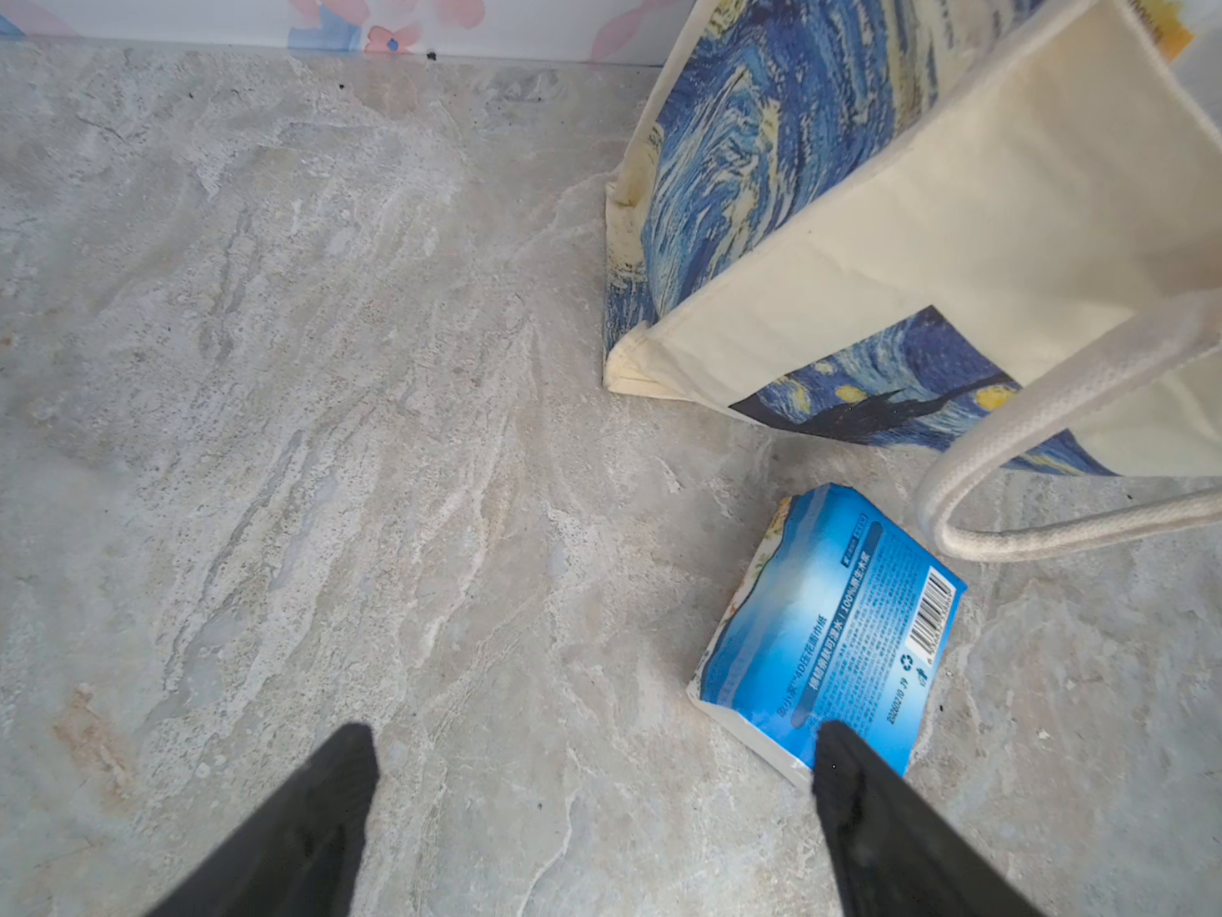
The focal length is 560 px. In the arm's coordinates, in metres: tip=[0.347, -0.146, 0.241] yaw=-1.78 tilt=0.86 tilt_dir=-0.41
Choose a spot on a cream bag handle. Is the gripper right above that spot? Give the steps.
Cream bag handle: pixel (1139, 352)
Going straight down, the gripper lands at: (502, 685)
Gap right in the image ≈ 0.119 m
Gap up in the image ≈ 0.071 m
Image right, in the arm's axes = (cos(yaw), sin(yaw)) = (cos(-1.78), sin(-1.78)) = (-0.208, -0.978)
Image up, in the arm's axes = (-sin(yaw), cos(yaw)) = (0.978, -0.208)
Move = gap right × image right + gap up × image up = 0.119 × (-0.208, -0.978) + 0.071 × (0.978, -0.208) = (0.045, -0.131) m
Target = tip + move = (0.347, -0.146) + (0.045, -0.131) = (0.392, -0.277) m
Length of the move = √(0.045² + (-0.131)²) = 0.139 m
Lined up (within 0.02 m)? 0.139 ≥ 0.02, so no
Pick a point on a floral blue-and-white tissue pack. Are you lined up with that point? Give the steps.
Floral blue-and-white tissue pack: pixel (828, 643)
Going straight down, the gripper lands at: (502, 685)
Gap right in the image ≈ 0.155 m
Gap up in the image ≈ 0.018 m
Image right, in the arm's axes = (cos(yaw), sin(yaw)) = (cos(-1.78), sin(-1.78)) = (-0.208, -0.978)
Image up, in the arm's axes = (-sin(yaw), cos(yaw)) = (0.978, -0.208)
Move = gap right × image right + gap up × image up = 0.155 × (-0.208, -0.978) + 0.018 × (0.978, -0.208) = (-0.015, -0.155) m
Target = tip + move = (0.347, -0.146) + (-0.015, -0.155) = (0.332, -0.301) m
Length of the move = √((-0.015)² + (-0.155)²) = 0.156 m
Lined up (within 0.02 m)? 0.156 ≥ 0.02, so no
